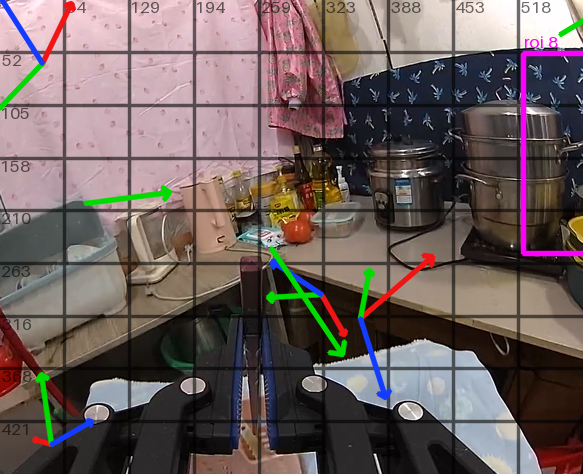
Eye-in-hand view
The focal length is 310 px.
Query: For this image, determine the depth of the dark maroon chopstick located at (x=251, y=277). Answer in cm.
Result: 10.7
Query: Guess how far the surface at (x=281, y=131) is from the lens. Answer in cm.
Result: 130.0
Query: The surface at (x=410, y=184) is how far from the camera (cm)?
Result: 85.3
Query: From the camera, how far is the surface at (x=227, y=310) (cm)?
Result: 96.1
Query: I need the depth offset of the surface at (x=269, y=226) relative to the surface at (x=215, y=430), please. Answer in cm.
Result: 110.5
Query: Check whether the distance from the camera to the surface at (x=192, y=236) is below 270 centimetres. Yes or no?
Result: Yes.
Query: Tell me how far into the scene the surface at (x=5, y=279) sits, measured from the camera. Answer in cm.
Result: 61.1
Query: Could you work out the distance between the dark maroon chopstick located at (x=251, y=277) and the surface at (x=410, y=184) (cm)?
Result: 84.5
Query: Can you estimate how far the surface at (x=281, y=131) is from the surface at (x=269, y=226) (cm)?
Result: 44.3
